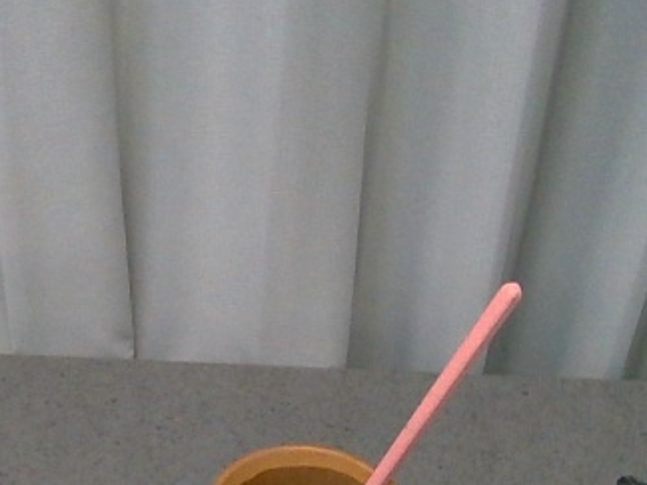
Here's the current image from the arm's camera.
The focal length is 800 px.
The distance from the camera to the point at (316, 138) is 55.6 cm.
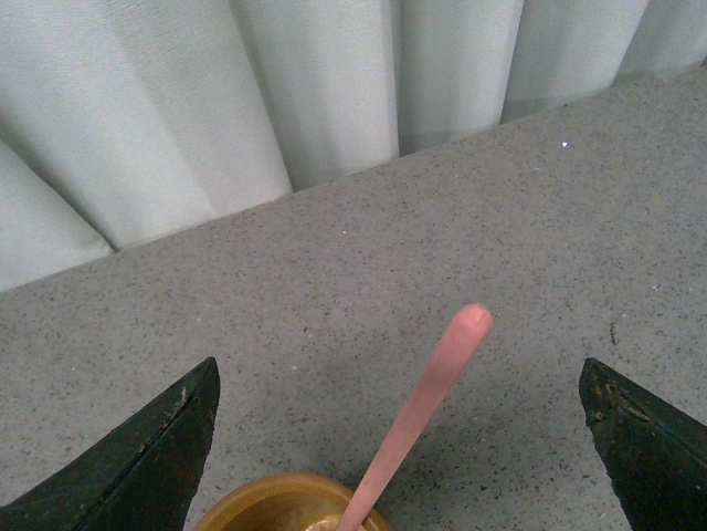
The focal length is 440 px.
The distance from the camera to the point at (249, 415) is 29.6 cm.
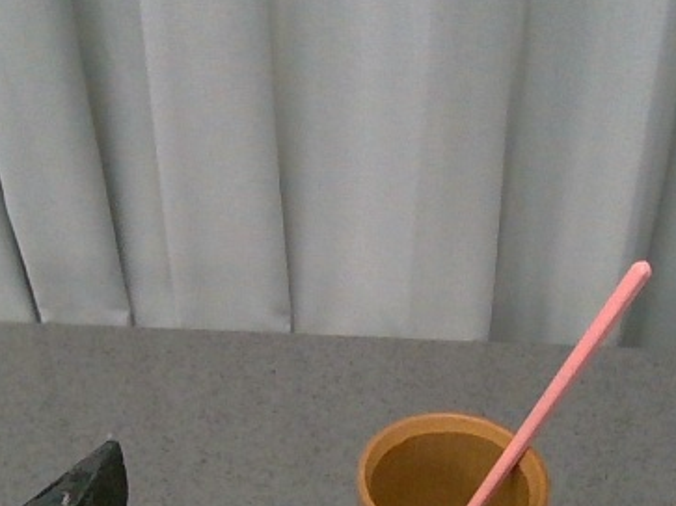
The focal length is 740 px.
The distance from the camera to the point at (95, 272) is 62.7 cm.
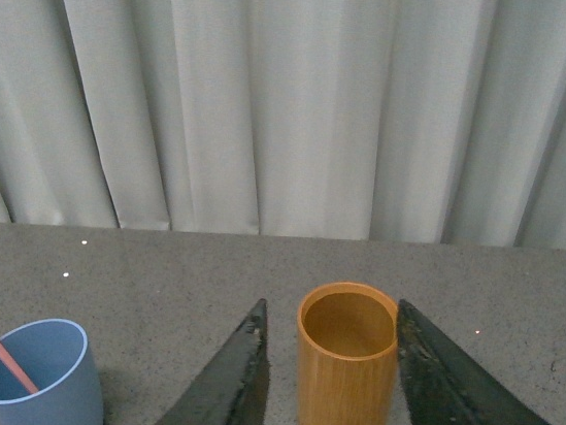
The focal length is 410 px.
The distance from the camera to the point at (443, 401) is 7.4 cm.
